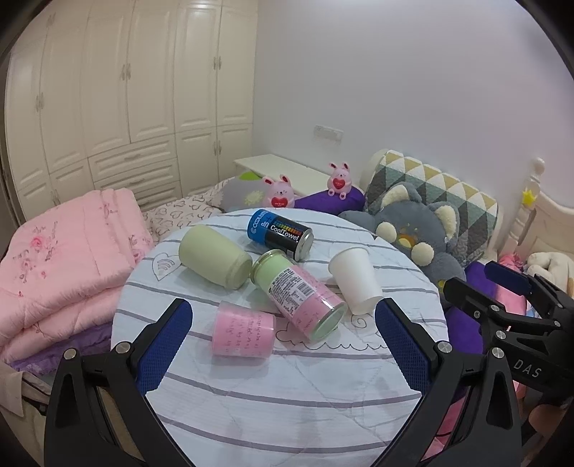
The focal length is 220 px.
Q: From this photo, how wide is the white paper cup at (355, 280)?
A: Looks like 0.055 metres.
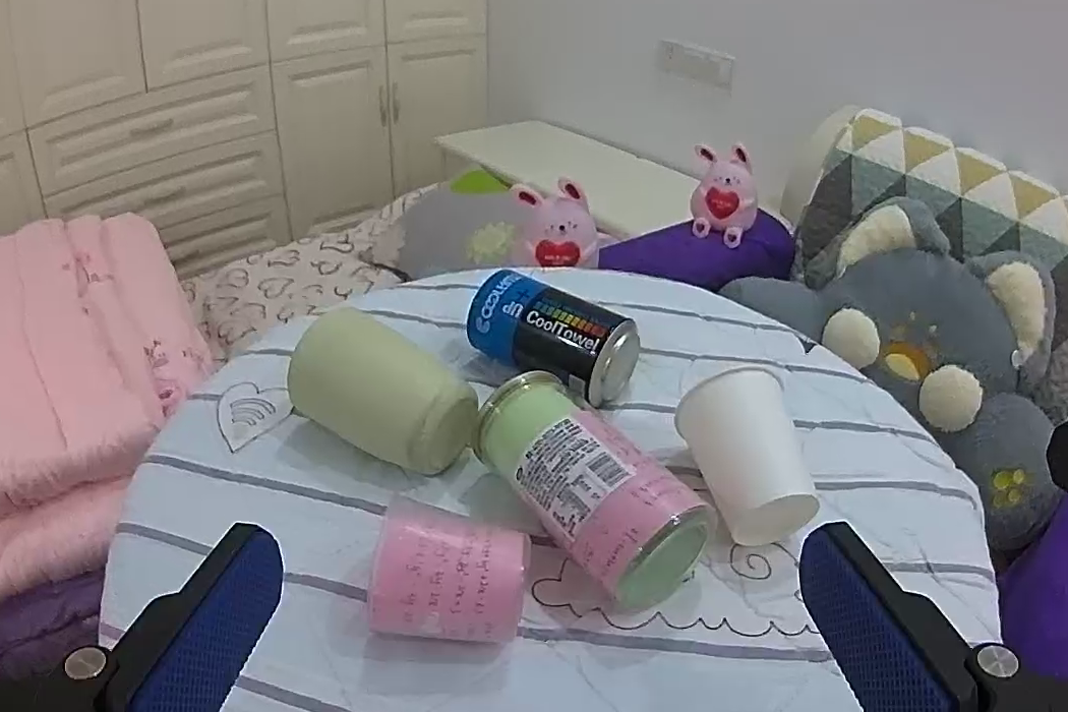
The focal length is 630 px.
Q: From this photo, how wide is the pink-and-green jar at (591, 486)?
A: Looks like 0.061 metres.
